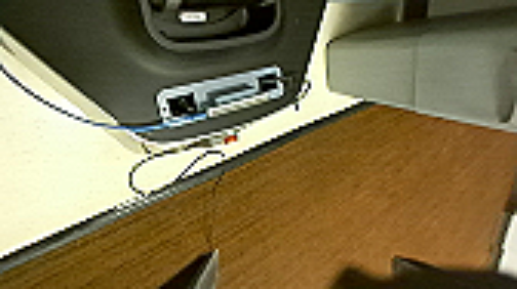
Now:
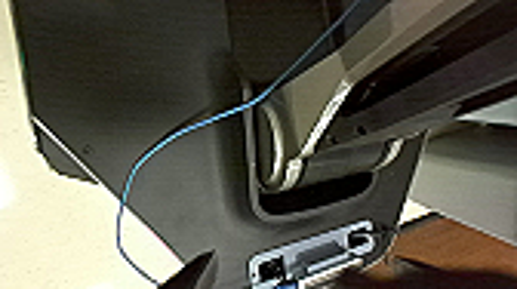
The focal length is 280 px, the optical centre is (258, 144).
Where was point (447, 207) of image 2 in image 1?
[362, 88]
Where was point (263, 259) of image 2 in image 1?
[171, 95]
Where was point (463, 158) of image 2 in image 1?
[373, 38]
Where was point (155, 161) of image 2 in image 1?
out of view
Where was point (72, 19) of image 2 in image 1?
out of view
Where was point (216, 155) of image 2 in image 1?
out of view
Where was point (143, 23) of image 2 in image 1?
out of view
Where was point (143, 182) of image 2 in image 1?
out of view
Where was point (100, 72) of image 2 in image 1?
out of view
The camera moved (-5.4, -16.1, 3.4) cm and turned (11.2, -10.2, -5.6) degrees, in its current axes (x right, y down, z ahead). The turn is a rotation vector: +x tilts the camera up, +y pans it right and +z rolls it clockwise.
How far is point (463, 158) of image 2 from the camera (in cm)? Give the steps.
Same point in image 1: (373, 38)
Lens distortion: small
Without the rotation = (373, 38) rotated by (-11.2, 10.2, 5.6) degrees = (437, 104)
Parallax in y = 104 - 158 = -54 px
Pixels from centre = 104 - 144 = -40 px
Depth = (focal length × move down - pixels from centre × move ahead) / parallax = (280 × (-16.1) - (-40) × 3.4) / (-54) = (-4508 - (-136)) / (-54) = -4372 / (-54) = 81.0 cm
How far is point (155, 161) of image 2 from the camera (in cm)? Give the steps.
Same point in image 1: out of view, so can't triangulate
Depth by eye ≈ 32.9 cm
